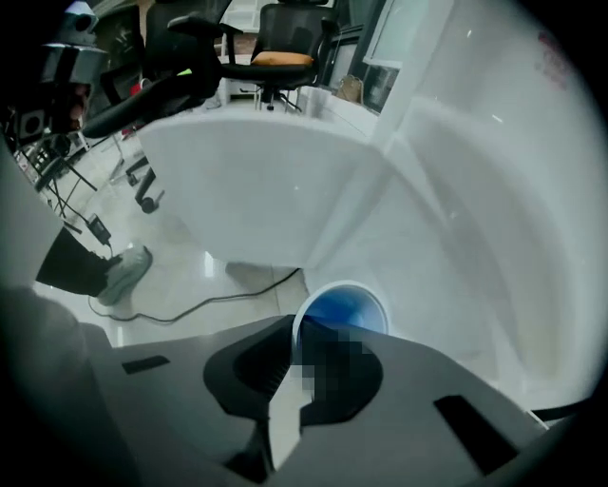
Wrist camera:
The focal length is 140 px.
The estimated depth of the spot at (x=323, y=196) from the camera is 20 cm.
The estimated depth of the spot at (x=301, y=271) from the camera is 50 cm.
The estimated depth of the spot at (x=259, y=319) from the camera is 39 cm.
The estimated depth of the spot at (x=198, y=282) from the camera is 38 cm.
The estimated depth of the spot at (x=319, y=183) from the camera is 18 cm.
